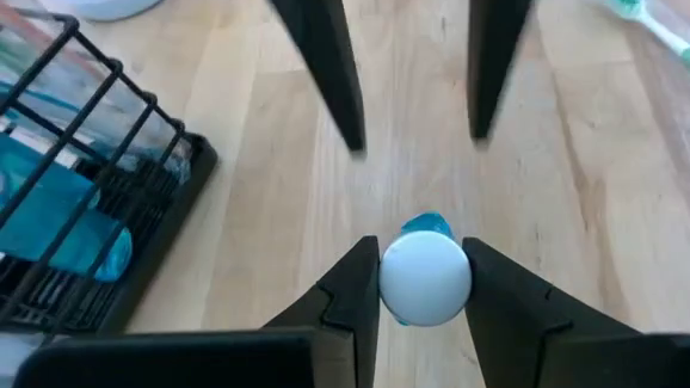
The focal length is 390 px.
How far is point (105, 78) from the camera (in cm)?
16.3
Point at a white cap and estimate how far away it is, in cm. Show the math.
Location: (425, 275)
Edge pixels: (424, 231), (424, 325)
Size in the image = 325 - 231 = 94 px
Actual size ≈ 2.2 cm
Depth = focal length × actual size / size in the image = 390 × 2.2 / 94 = 9.1 cm
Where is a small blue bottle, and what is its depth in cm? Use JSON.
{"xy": [38, 217], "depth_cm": 15.3}
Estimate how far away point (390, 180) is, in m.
0.209
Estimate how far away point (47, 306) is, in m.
0.164
